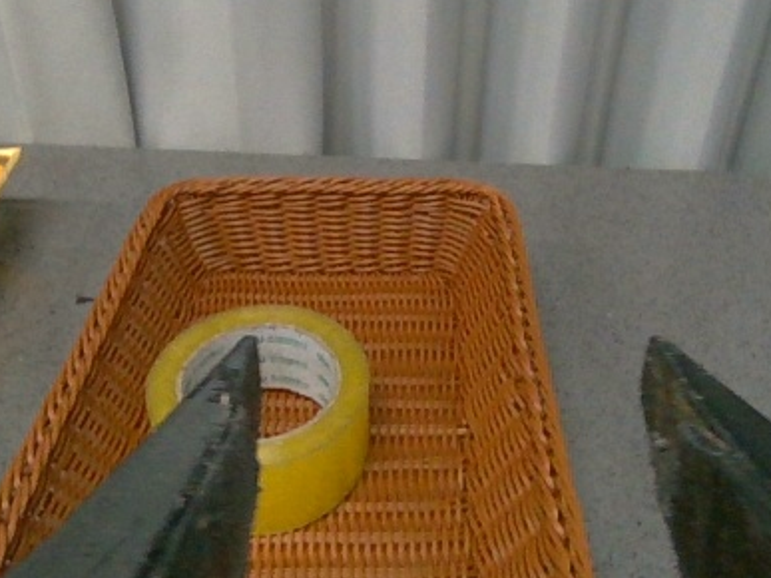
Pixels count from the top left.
Q1. Along the gripper's pointing direction, how far is the fingertip plane from the wide yellowish translucent tape roll seen at (311, 357)? Use a full sentence.
A1. The fingertips would draw even with the wide yellowish translucent tape roll seen at (311, 357) after a forward move of 24.6 centimeters.

Q2. Which way and how far, horizontally and vertically, to line the fingers up with the brown basket seen at (457, 547)? Use a full sentence.
A2. The lateral and vertical move bringing the gripper in line with the brown basket seen at (457, 547) is 3.2 centimeters to the right and 27.0 centimeters down.

Q3. In the image, to point at the wide yellowish translucent tape roll seen at (311, 357), up or down for the end effector? Use a full sentence.
A3. Pointing the TCP at the wide yellowish translucent tape roll seen at (311, 357) means moving it in the image down.

Q4. What lateral offset separates the wide yellowish translucent tape roll seen at (311, 357) from the gripper's fingertips? Use a full sentence.
A4. The lateral offset of the wide yellowish translucent tape roll seen at (311, 357) from the gripper fingertips is 4.1 centimeters to the left.

